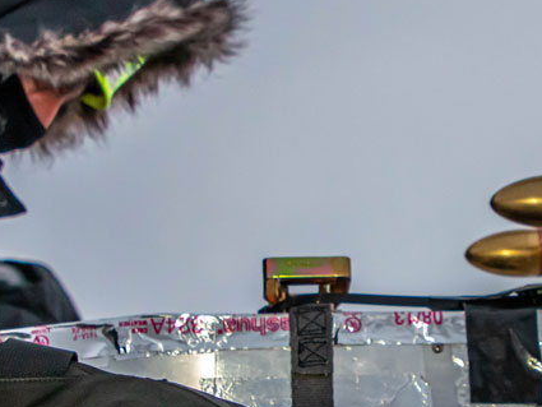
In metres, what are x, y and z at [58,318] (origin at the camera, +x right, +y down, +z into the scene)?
(-0.29, 0.16, 1.64)

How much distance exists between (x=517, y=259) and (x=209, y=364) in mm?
461

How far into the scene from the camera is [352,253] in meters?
1.79

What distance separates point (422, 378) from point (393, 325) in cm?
5

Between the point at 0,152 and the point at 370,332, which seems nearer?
the point at 370,332

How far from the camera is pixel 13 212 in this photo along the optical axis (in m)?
1.49

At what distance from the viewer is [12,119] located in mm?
1405

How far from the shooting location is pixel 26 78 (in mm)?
1357

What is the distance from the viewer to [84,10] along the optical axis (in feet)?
4.37

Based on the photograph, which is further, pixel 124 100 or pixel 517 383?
pixel 124 100

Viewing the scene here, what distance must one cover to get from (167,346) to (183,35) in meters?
0.62

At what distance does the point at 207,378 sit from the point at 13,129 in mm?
599

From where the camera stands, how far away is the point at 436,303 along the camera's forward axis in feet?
3.19

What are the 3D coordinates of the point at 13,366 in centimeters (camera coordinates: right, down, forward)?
(-17, 11, 80)

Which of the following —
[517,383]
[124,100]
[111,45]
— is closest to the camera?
[517,383]

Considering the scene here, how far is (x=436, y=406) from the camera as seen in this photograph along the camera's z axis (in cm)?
91

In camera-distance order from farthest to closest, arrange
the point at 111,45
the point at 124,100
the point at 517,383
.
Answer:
the point at 124,100 → the point at 111,45 → the point at 517,383

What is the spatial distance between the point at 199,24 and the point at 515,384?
75cm

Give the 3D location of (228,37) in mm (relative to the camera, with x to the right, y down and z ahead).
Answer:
(-53, -216, 1591)

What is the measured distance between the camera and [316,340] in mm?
916

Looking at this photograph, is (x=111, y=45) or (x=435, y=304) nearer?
(x=435, y=304)

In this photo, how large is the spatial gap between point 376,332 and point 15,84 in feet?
2.04

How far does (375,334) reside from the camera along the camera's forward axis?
3.02ft
